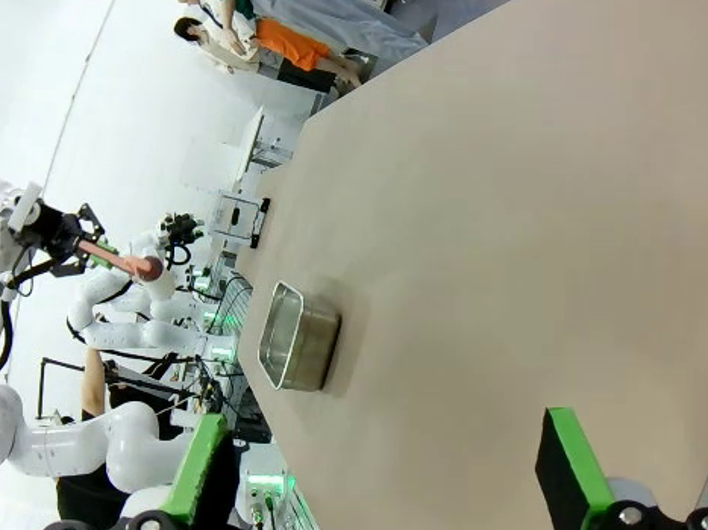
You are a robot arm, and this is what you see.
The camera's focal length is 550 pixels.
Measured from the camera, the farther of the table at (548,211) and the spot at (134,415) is the spot at (134,415).
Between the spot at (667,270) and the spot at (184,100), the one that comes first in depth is the spot at (667,270).
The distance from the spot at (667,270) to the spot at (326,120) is ninety-two centimetres.
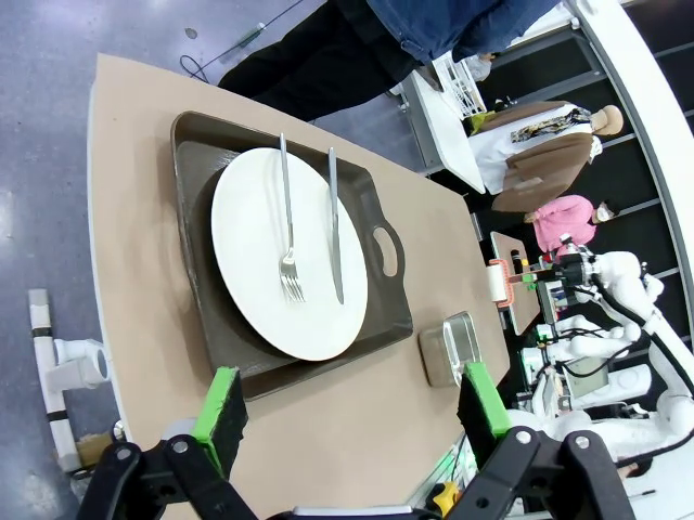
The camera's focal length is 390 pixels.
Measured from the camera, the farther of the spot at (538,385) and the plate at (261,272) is the spot at (538,385).
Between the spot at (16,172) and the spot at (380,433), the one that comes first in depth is the spot at (380,433).
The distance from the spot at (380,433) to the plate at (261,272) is twenty-eight centimetres.
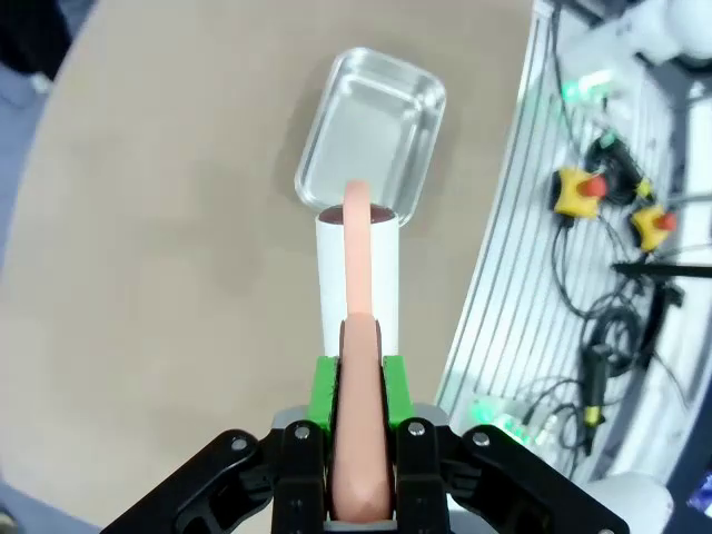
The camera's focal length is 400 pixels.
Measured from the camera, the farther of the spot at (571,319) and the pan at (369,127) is the spot at (571,319).
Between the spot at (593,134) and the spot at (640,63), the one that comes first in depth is the spot at (640,63).
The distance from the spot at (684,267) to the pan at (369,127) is fifty-four centimetres.
